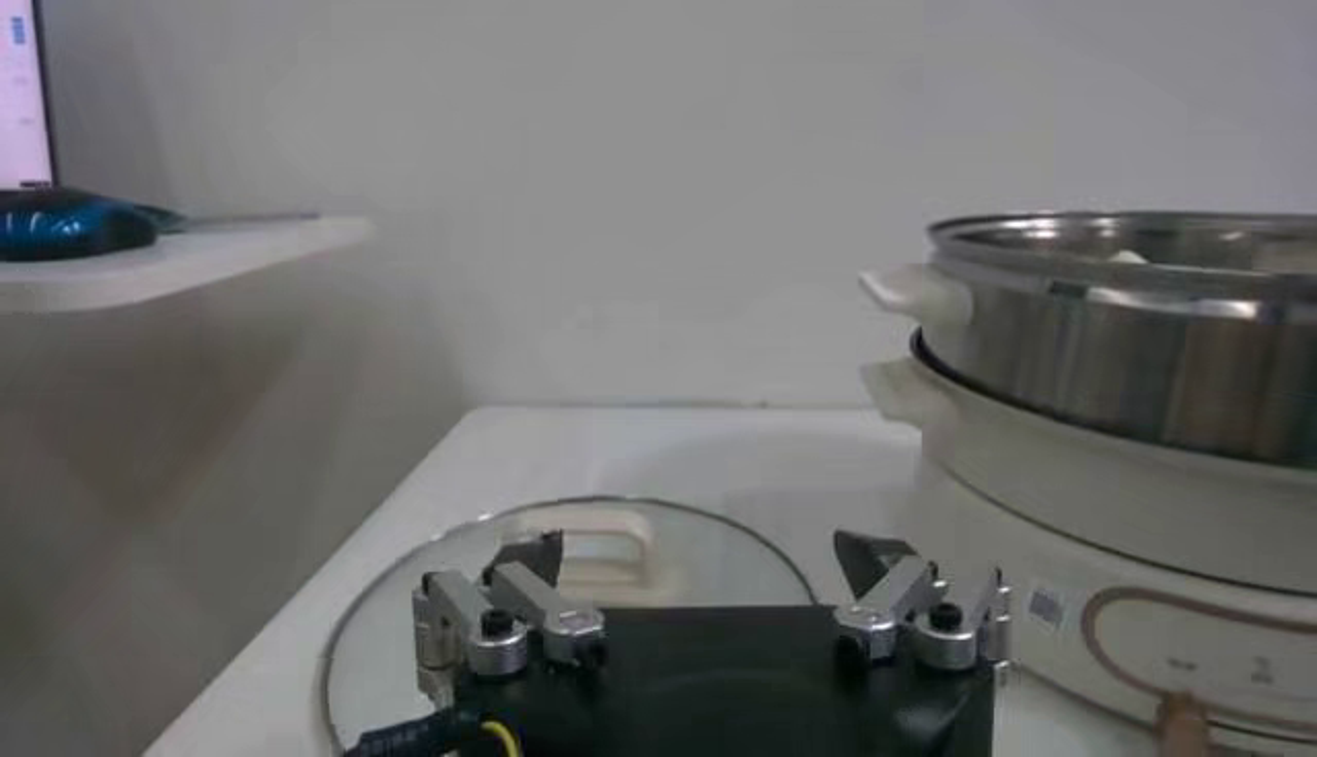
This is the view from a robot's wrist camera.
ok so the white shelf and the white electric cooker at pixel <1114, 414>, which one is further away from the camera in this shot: the white shelf
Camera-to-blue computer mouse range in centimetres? 36.3cm
